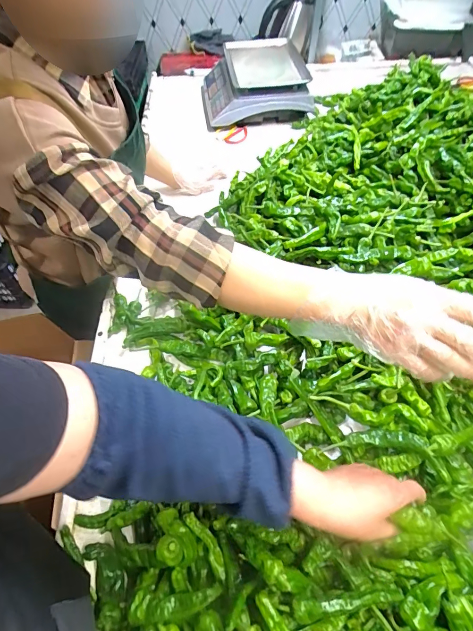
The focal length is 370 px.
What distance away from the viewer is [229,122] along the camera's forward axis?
1.116m

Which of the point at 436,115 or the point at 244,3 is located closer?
the point at 436,115

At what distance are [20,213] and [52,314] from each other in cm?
37.4

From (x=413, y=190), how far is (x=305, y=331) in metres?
0.532

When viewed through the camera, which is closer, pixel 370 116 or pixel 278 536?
pixel 278 536

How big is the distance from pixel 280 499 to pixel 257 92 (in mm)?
1106

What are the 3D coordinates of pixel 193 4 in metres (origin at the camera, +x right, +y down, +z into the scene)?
(-0.161, -1.174, 1.378)

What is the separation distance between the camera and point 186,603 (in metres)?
0.397

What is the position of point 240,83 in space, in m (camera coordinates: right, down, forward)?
(0.014, -0.712, 1.125)

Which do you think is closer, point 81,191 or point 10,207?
point 81,191

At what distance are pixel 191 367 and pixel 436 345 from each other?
415 millimetres

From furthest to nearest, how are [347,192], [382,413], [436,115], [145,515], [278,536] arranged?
[436,115] → [347,192] → [382,413] → [145,515] → [278,536]

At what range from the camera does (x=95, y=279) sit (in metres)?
0.705

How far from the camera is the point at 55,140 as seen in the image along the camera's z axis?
39.0cm

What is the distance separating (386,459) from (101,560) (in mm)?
404

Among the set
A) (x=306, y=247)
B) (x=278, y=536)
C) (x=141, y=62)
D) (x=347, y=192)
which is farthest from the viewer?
(x=141, y=62)

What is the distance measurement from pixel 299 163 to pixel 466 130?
0.390m

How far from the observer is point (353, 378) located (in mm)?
572

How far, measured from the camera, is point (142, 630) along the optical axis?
1.309ft

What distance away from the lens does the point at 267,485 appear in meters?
0.339

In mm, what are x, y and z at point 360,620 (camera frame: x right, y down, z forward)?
(139, 342, 411)

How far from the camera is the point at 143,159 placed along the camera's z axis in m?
0.627

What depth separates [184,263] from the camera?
391 millimetres
